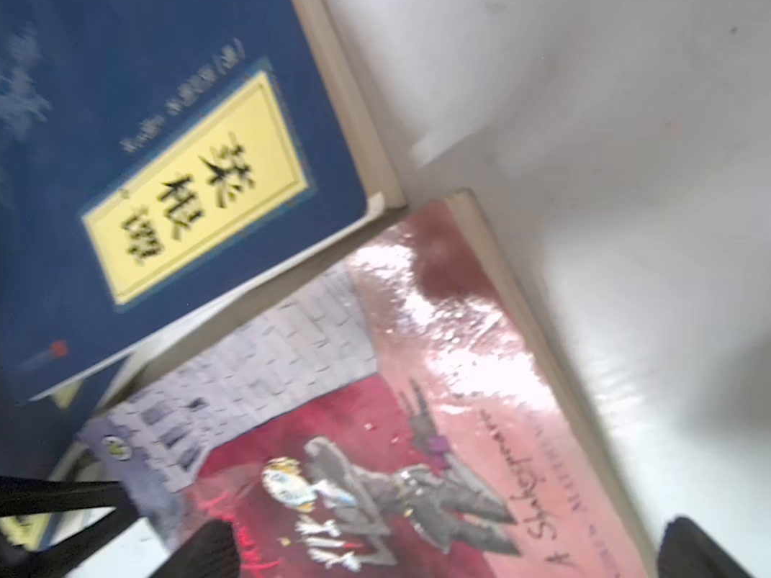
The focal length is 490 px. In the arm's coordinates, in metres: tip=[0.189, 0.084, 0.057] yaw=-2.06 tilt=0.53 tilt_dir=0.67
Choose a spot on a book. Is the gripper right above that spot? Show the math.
Book: at (137, 112)
Going straight down, the gripper lands at: (522, 434)
Offset right in the image ≈ -0.116 m
Offset up in the image ≈ 0.078 m
Image right, in the arm's axes = (cos(yaw), sin(yaw)) = (cos(-2.06), sin(-2.06)) = (-0.470, -0.883)
Image up, in the arm's axes = (-sin(yaw), cos(yaw)) = (0.883, -0.470)
Move = offset right × image right + offset up × image up = -0.116 × (-0.470, -0.883) + 0.078 × (0.883, -0.470) = (0.123, 0.066) m
New position = tip + move = (0.189, 0.084) + (0.123, 0.066) = (0.312, 0.150) m
Length of the move = √(0.123² + 0.066²) = 0.140 m
Lined up (within 0.02 m)? 0.140 ≥ 0.02, so no
